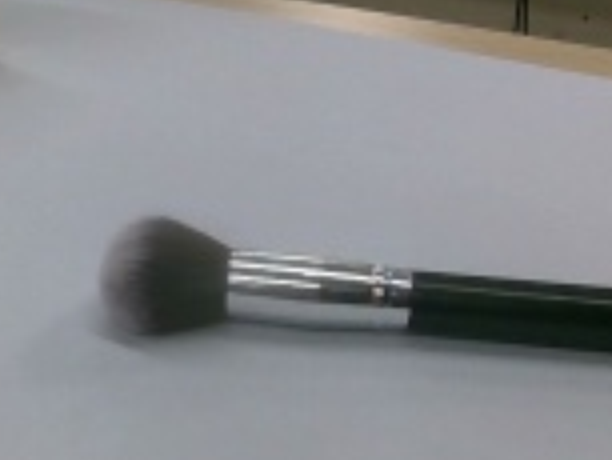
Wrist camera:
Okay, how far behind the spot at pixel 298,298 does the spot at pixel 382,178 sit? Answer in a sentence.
How much farther the spot at pixel 382,178 is than the spot at pixel 298,298 from the camera: 87 millimetres.
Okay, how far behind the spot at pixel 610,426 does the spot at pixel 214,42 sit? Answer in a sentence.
How much farther the spot at pixel 214,42 is than the spot at pixel 610,426 from the camera: 228 millimetres.
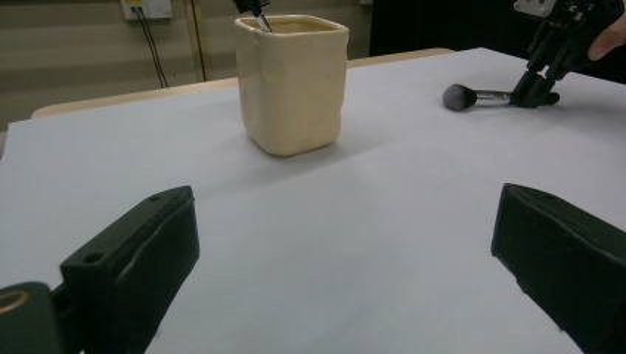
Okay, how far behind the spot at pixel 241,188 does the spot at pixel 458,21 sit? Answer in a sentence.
How much farther the spot at pixel 458,21 is than the spot at pixel 241,188 from the camera: 1017 millimetres.
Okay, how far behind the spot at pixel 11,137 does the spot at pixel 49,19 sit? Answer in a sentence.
How much farther the spot at pixel 49,19 is than the spot at pixel 11,137 from the camera: 748 millimetres.
